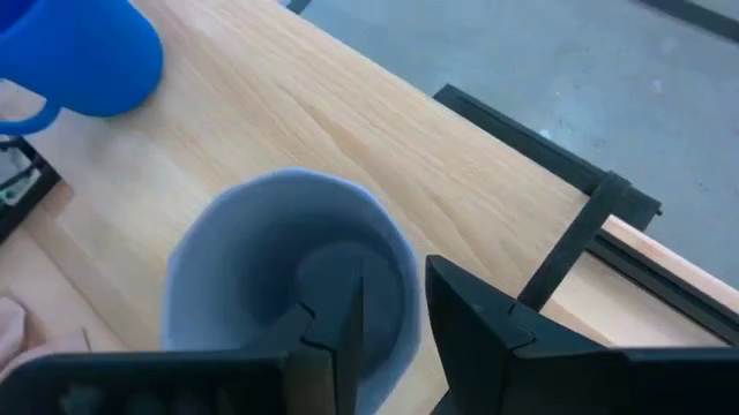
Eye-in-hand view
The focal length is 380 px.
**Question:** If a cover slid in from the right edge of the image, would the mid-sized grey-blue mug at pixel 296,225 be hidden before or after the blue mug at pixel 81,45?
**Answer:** before

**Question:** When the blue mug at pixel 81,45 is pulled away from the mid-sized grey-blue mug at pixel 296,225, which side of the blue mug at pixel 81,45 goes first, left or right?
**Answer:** left

